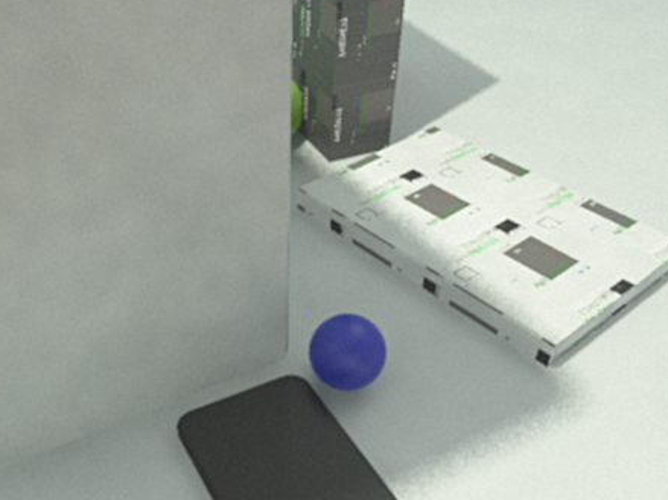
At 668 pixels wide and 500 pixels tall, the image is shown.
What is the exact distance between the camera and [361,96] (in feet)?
1.956

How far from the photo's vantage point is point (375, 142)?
0.628 metres

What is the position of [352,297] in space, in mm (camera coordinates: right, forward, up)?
(11, 481, -31)

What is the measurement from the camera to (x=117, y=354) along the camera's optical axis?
36.1 centimetres

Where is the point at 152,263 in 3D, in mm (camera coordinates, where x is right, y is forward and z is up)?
(-84, 344, -6)

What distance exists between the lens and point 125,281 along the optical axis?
1.117 feet

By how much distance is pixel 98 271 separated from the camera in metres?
0.329

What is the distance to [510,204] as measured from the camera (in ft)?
1.788

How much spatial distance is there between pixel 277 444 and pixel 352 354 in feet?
0.198

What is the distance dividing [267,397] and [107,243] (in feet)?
0.414

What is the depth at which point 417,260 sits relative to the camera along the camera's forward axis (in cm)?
48.6

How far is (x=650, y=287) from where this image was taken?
502 millimetres
